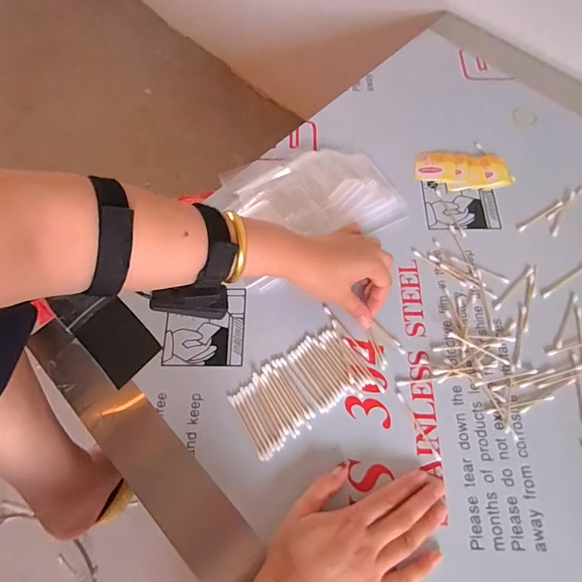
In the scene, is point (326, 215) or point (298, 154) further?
point (298, 154)

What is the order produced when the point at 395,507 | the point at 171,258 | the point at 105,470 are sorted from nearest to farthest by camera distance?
the point at 171,258 → the point at 395,507 → the point at 105,470

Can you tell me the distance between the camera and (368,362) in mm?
447

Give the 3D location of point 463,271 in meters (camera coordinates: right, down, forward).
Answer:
(0.204, -0.023, 0.485)

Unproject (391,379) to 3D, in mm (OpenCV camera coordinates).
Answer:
(107, 94, 438)

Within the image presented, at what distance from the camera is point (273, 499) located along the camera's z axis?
1.274ft

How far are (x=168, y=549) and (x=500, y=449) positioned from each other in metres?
0.680

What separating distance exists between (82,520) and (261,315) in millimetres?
361

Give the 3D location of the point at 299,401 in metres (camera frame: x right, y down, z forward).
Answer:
(0.009, 0.116, 0.430)

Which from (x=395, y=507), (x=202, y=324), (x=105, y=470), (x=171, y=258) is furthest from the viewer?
(x=105, y=470)

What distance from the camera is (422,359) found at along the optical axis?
446 mm

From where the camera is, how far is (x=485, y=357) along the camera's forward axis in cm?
44.2

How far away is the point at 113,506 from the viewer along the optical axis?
1.914ft

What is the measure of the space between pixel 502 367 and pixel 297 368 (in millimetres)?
218

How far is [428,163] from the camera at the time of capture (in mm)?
551

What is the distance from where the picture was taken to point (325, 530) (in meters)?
0.358

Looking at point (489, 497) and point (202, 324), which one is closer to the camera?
point (489, 497)

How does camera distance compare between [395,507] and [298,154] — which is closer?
[395,507]

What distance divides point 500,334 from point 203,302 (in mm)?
322

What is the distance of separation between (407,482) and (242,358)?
205 millimetres

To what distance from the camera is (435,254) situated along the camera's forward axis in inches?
19.55

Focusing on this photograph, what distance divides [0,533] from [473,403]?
929mm

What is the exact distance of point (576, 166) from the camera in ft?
1.773
